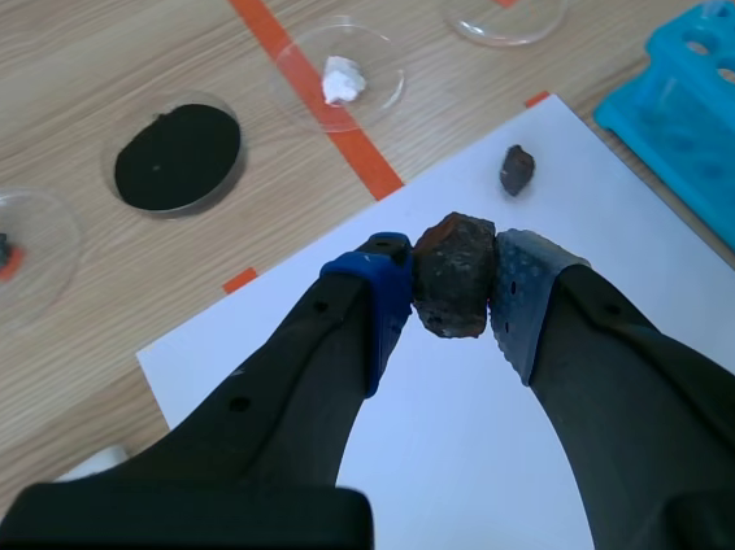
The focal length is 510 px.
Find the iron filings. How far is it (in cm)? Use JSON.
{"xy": [175, 160], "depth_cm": 32.2}
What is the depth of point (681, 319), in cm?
27.4
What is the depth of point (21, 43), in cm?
36.9
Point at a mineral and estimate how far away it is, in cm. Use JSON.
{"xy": [456, 266], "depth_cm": 13.4}
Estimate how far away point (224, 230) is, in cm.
30.6
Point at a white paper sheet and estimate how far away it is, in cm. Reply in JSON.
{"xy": [453, 453], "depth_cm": 25.5}
